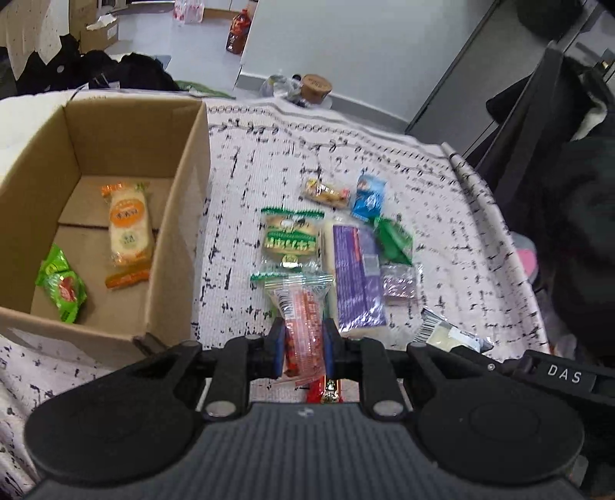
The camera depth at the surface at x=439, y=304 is 274 millimetres.
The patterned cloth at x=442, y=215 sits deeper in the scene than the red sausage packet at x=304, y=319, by 217 millimetres.
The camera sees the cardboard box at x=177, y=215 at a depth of 150 millimetres.
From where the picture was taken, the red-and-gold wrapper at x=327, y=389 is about 194 millimetres away.
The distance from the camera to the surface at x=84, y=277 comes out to 187 millimetres.
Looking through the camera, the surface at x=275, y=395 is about 195 millimetres away.
